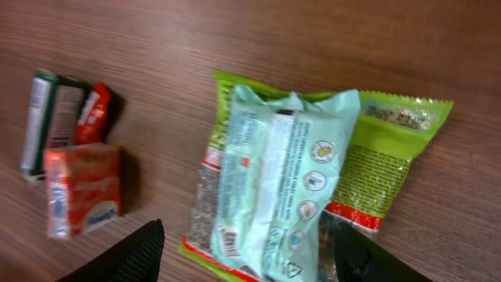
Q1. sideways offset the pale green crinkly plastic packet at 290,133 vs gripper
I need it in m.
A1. right by 0.023 m

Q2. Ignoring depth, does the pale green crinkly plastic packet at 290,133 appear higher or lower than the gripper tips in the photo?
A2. higher

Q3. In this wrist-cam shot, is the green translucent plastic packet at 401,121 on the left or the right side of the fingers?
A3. right

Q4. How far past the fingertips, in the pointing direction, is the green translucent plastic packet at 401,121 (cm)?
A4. 7.1 cm

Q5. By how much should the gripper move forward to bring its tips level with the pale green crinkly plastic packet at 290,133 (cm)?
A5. 5.9 cm

